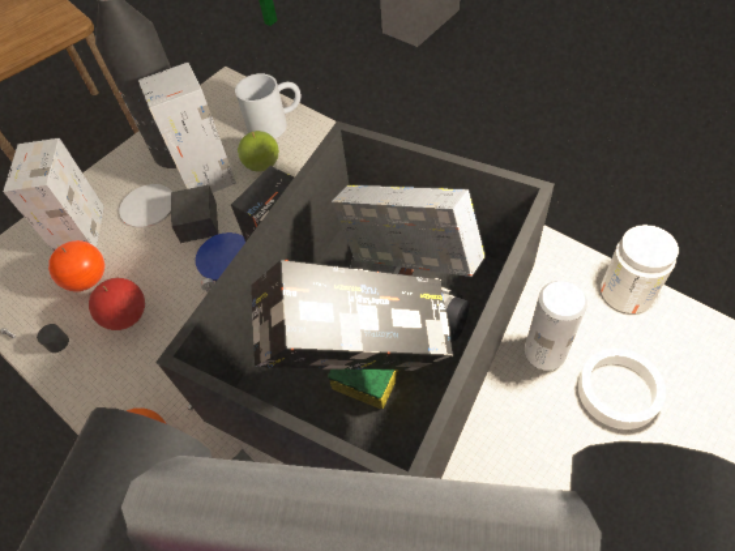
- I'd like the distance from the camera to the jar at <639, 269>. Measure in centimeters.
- Depth: 74.5cm.
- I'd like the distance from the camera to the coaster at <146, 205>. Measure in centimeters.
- Depth: 99.9cm.
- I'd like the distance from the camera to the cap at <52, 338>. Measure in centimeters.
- Depth: 83.9cm.
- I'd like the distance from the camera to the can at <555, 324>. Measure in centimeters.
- Depth: 68.9cm.
